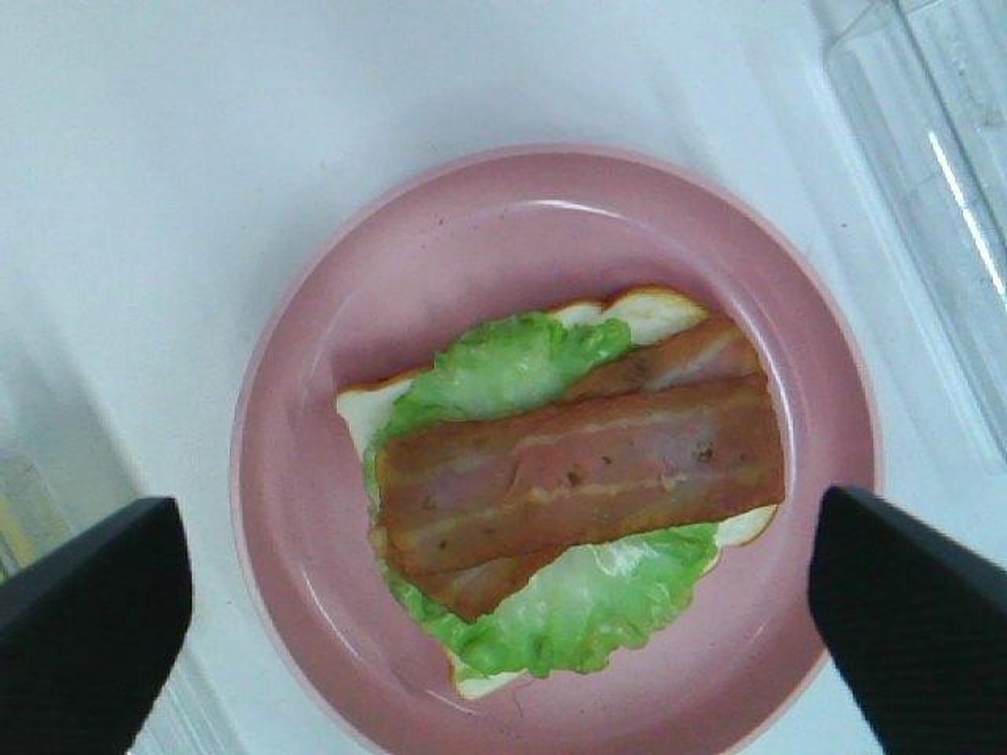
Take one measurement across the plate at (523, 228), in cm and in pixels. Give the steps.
True span ≈ 20.5 cm
Opposite edges: (233, 449), (878, 449)
Span in pixels = 878 − 233 = 645 px
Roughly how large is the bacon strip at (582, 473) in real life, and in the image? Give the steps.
True span ≈ 12.6 cm
Opposite edges: (382, 508), (777, 440)
Span in pixels = √((777 − 382)² + (508 − 440)²) = 401 px
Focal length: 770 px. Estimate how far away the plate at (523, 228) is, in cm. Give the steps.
Distance = focal length × true span ÷ span in pixels = 770 × 20.5 ÷ 645 = 24.5 cm
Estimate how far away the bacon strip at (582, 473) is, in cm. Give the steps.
Distance = focal length × true span ÷ span in pixels = 770 × 12.6 ÷ 401 = 24.2 cm
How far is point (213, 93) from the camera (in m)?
0.266
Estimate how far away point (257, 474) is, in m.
0.248
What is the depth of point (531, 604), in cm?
24.5
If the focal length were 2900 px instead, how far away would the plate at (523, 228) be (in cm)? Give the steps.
Distance = focal length × true span ÷ span in pixels = 2900 × 20.5 ÷ 645 = 92.2 cm
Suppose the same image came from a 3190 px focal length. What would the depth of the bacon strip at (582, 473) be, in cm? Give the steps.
Distance = focal length × true span ÷ span in pixels = 3190 × 12.6 ÷ 401 = 100.2 cm
